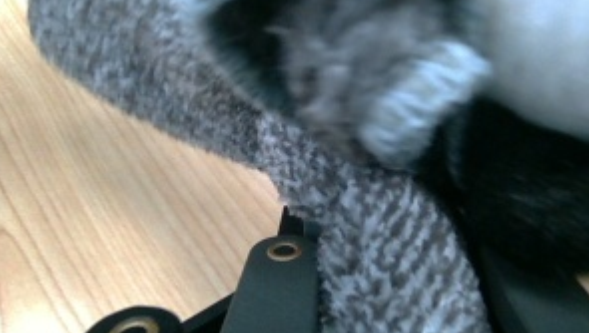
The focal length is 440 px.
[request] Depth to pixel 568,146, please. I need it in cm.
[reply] about 6.1cm
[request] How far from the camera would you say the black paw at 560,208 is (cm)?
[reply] about 6.2cm
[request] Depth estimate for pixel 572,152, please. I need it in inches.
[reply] about 2.4in
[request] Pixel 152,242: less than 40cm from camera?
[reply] yep
